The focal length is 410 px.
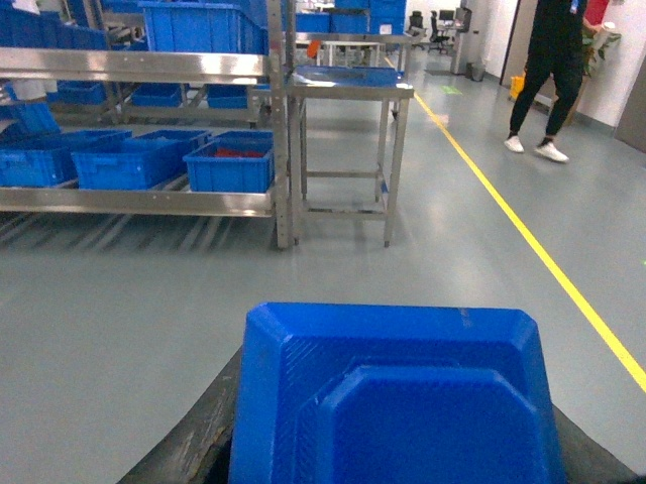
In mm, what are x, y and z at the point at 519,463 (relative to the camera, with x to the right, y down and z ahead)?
(28, 32, 61)

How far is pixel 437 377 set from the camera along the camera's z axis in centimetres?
6.0

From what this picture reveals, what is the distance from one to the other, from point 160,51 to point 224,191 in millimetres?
585

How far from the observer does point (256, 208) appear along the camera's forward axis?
181.5cm

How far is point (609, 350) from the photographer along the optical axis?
1.536 meters

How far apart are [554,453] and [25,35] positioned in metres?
2.215

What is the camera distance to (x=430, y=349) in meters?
0.063

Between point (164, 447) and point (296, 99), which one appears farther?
point (296, 99)

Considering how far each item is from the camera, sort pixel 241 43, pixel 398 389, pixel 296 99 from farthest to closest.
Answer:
pixel 296 99
pixel 241 43
pixel 398 389

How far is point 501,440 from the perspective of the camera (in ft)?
0.198

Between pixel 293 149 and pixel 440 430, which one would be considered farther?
pixel 293 149

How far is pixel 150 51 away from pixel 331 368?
67.94 inches

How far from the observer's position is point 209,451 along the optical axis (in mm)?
63

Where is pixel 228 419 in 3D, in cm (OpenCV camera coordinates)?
(-1.7, 2.8, 6.7)

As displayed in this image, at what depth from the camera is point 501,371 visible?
0.064m

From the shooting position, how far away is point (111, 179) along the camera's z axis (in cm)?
179.6

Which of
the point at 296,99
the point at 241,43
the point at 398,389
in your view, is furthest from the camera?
the point at 296,99

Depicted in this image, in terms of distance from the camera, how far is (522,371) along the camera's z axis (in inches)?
2.49

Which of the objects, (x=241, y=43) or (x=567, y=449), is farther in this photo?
(x=241, y=43)

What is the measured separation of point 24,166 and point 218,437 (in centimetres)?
224.2

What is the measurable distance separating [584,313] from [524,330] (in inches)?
77.53

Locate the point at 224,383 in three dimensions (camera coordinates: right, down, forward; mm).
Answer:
(-19, 24, 73)
